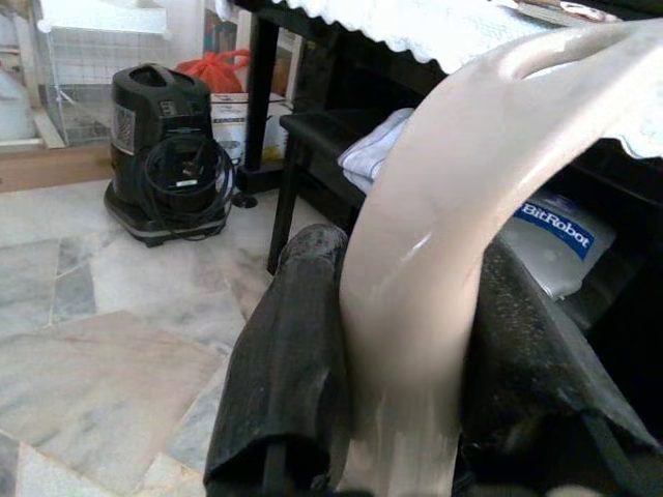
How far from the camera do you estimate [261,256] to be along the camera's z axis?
1.20 metres

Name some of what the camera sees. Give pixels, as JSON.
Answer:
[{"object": "curved cream plastic handle", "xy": [457, 208]}]

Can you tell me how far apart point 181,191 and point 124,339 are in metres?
0.38

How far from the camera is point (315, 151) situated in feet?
2.91

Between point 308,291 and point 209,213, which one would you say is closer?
point 308,291

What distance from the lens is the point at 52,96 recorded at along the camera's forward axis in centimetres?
140.3

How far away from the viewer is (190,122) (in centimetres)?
98.9

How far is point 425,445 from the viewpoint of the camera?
68mm

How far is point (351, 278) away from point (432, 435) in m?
0.03

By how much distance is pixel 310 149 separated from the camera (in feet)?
2.96

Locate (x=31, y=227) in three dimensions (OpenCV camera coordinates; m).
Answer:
(-0.787, -0.042, 1.086)

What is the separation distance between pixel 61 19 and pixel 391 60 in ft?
3.09

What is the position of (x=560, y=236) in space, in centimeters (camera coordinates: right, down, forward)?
(36.2, -1.1, 66.3)

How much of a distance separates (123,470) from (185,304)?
0.37 metres

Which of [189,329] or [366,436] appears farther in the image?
[189,329]

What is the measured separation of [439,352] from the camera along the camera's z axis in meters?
0.06

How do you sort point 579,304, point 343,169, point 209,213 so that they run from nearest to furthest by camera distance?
1. point 579,304
2. point 343,169
3. point 209,213

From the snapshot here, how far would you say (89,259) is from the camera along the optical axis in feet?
3.42
